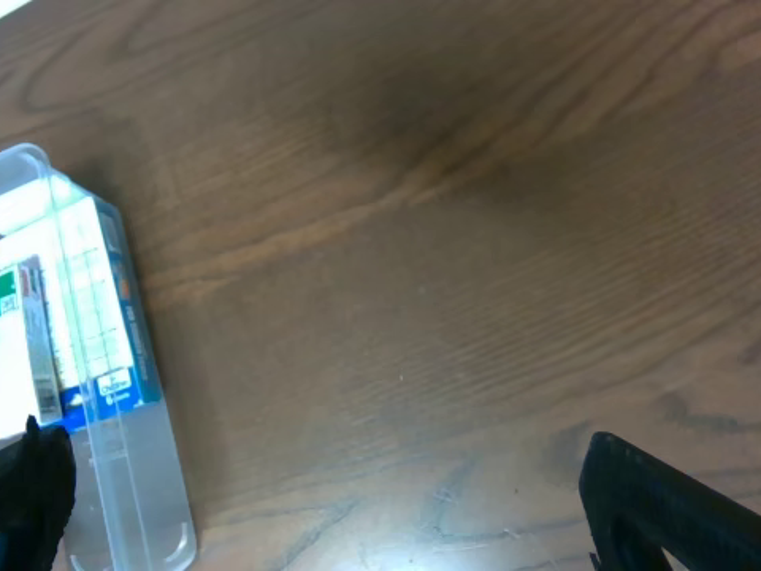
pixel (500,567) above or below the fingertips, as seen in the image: below
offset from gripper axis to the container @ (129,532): left 12.9 centimetres; down 21.3 centimetres
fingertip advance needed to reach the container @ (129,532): 16.2 centimetres
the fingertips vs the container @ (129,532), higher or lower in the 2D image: higher
